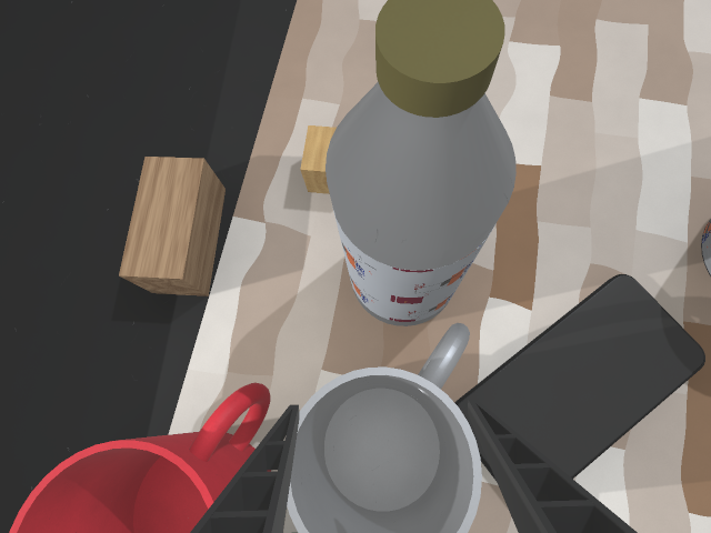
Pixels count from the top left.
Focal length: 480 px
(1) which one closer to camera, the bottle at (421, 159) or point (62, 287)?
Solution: The bottle at (421, 159).
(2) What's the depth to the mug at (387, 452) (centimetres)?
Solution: ~27.3 cm.
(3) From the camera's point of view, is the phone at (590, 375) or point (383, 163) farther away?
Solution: The phone at (590, 375).
